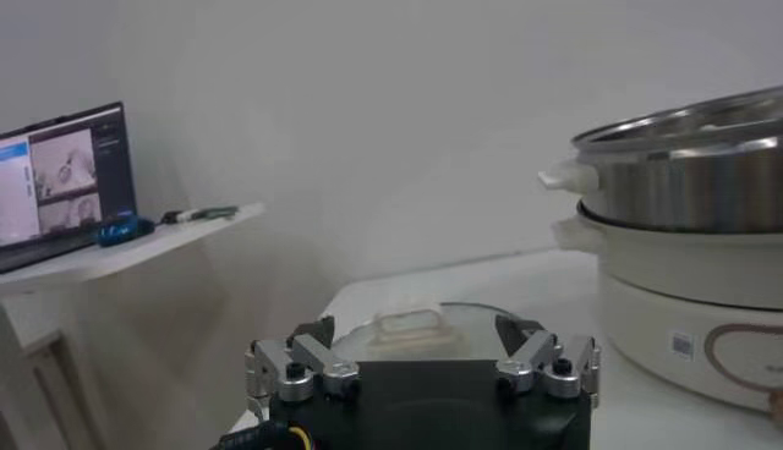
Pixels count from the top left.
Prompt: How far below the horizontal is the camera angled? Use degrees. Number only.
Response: 11

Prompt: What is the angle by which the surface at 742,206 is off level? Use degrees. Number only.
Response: 89

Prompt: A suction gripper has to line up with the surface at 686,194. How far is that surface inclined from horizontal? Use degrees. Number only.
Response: 87

